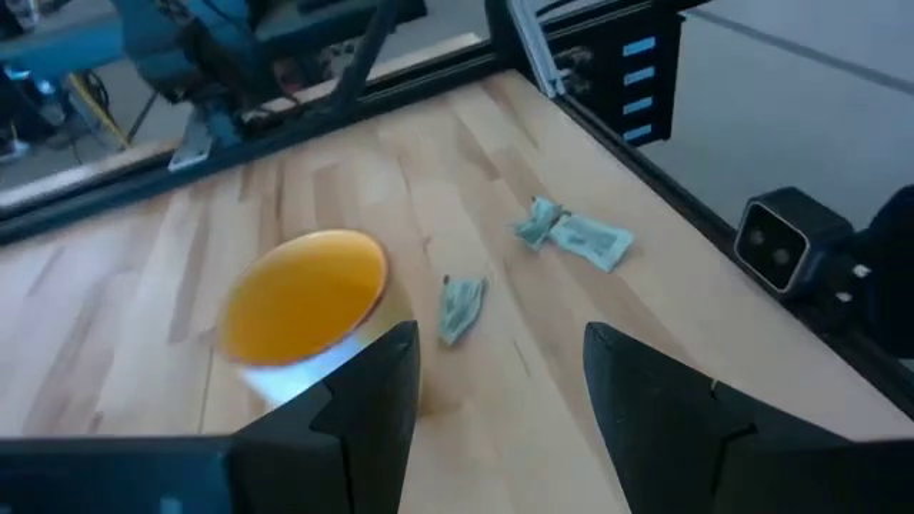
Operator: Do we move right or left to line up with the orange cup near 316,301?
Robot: Left.
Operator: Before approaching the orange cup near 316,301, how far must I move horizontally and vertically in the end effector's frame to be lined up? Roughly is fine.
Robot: 9 centimeters to the left; 5 centimeters down.
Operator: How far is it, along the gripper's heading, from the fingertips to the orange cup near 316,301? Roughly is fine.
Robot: Roughly 13 centimeters.
